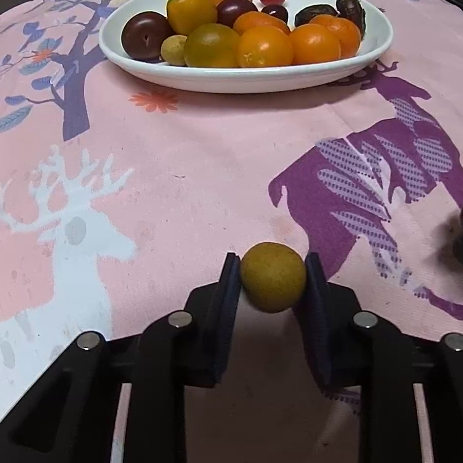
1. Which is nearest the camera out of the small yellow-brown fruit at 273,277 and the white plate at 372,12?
It looks like the small yellow-brown fruit is nearer.
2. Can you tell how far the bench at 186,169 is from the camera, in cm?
The camera is 16 cm from the bench at 186,169.
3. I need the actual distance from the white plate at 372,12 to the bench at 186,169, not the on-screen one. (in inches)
About 9 in.
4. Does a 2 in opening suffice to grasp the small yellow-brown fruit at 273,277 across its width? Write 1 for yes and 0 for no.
1
